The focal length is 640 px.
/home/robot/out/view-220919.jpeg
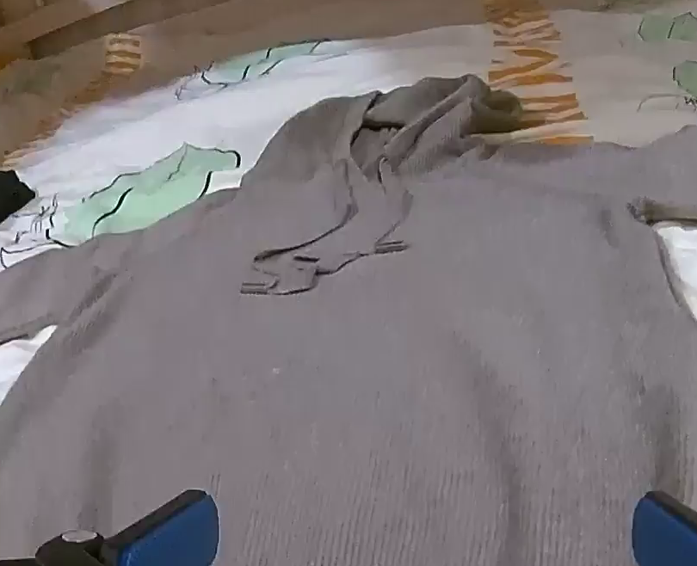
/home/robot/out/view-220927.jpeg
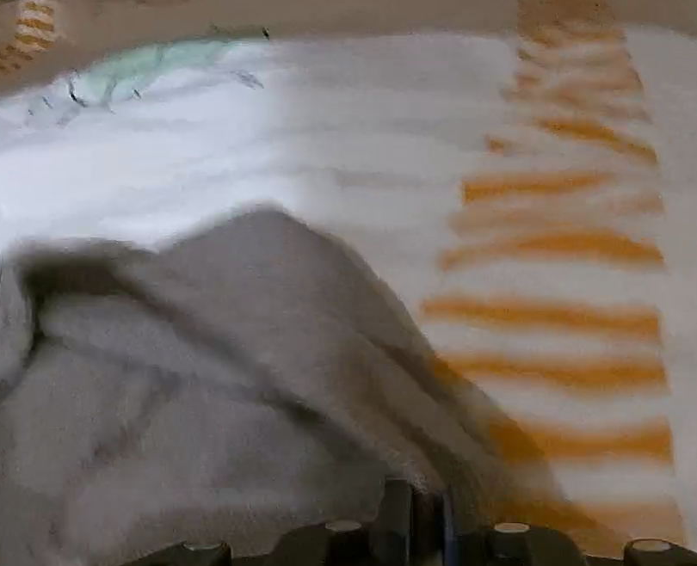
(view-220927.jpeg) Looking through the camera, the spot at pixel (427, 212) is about 29.6 centimeters away.
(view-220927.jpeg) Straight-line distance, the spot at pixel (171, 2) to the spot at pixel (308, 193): 64.4 centimeters.
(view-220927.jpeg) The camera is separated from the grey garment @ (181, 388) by 19.0 centimeters.
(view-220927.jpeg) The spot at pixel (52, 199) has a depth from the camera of 41.0 centimeters.
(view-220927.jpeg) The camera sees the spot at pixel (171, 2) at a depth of 82.2 centimeters.
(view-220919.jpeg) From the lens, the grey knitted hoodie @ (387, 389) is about 29.5 centimeters away.
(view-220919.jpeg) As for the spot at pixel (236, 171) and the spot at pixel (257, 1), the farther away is the spot at pixel (257, 1).
